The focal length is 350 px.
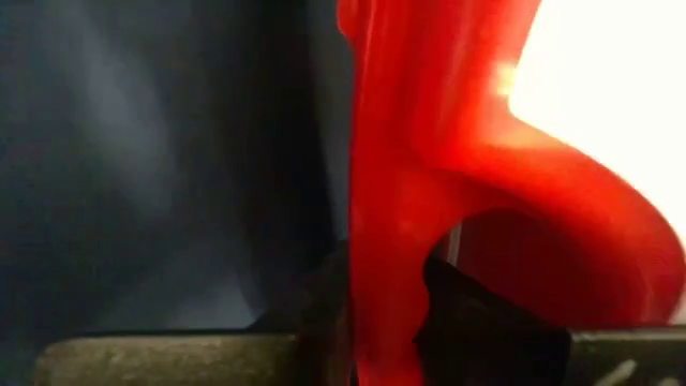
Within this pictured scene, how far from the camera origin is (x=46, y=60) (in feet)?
0.247

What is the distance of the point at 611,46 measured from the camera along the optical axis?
125 millimetres

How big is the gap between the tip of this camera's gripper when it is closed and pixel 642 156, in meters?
0.116

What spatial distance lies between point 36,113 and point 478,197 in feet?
0.322

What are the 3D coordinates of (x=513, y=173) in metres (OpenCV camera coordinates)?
(0.034, -0.004, 0.071)

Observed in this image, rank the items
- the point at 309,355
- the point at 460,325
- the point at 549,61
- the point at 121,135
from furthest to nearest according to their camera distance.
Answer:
the point at 549,61, the point at 121,135, the point at 460,325, the point at 309,355

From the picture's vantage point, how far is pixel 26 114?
7.4 centimetres

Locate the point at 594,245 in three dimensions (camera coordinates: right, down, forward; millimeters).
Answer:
(56, 12, 79)

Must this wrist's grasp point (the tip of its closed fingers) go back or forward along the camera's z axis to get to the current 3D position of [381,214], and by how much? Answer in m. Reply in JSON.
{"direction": "back", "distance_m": 0.034}

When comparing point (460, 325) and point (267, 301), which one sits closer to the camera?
point (460, 325)

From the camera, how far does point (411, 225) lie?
7.5 cm

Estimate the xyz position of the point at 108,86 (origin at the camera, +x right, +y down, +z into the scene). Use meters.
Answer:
(-0.059, -0.026, 0.085)

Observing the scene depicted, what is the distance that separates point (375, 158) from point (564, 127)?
0.101 m

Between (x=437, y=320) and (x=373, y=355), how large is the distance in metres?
0.021

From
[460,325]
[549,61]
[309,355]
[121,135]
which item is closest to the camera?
[309,355]

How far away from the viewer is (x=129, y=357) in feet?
0.117

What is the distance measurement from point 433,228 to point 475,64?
3.4 centimetres

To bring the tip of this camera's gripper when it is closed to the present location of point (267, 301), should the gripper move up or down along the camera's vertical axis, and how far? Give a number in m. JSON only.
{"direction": "down", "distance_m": 0.024}

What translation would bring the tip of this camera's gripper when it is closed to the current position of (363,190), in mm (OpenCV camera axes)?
(-7, -19, -34)

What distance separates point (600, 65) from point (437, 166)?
10.2 centimetres

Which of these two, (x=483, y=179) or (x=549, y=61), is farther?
(x=549, y=61)

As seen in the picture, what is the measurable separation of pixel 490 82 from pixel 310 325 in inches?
2.14

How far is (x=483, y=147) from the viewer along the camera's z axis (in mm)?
69

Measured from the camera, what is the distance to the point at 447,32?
0.200 feet

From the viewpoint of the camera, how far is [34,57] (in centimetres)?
7.4

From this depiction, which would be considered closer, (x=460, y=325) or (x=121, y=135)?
(x=460, y=325)

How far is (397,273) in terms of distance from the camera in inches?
3.08
